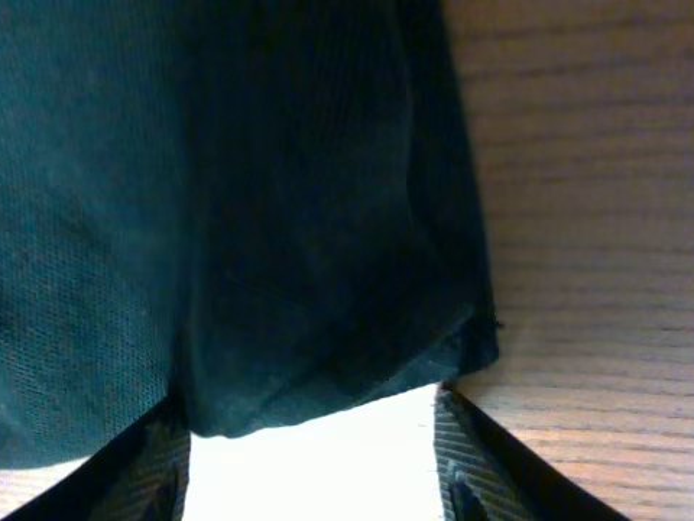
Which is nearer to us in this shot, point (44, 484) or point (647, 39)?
Point (647, 39).

